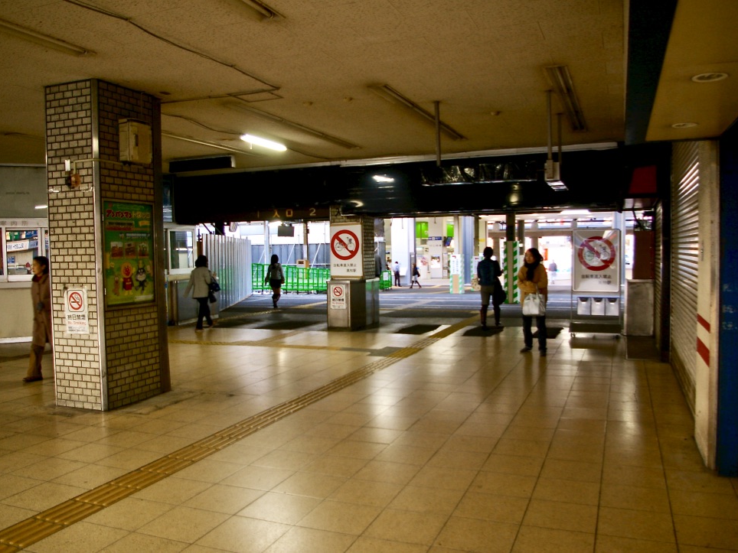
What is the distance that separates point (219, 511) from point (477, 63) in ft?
15.2

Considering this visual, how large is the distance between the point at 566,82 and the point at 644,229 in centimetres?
578

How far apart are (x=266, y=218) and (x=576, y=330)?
6.74 meters

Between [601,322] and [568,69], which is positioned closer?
[568,69]

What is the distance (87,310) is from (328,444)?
3.03 meters

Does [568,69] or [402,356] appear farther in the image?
[402,356]

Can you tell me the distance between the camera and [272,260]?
57.9 feet

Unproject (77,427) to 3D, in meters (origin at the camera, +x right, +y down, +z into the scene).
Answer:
(-2.77, 1.44, 5.81)

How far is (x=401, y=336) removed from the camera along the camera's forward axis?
37.5 ft

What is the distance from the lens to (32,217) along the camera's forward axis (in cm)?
1174

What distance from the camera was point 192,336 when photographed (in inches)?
472

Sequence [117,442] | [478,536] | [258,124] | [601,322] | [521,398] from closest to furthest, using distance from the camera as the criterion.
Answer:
[478,536], [117,442], [521,398], [258,124], [601,322]

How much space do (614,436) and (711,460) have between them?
942 mm

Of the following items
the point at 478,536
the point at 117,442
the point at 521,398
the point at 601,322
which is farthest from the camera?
the point at 601,322

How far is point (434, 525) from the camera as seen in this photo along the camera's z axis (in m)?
3.64

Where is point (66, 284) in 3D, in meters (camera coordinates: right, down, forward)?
(-3.21, 0.09, 6.50)

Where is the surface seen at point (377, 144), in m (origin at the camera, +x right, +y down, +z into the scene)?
(0.15, -2.23, 10.31)

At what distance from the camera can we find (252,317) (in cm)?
1546

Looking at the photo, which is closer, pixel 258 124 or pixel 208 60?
pixel 208 60

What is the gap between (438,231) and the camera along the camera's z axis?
101 feet

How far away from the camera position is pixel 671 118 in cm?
376

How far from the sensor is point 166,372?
717 cm

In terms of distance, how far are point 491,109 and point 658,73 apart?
16.9 feet
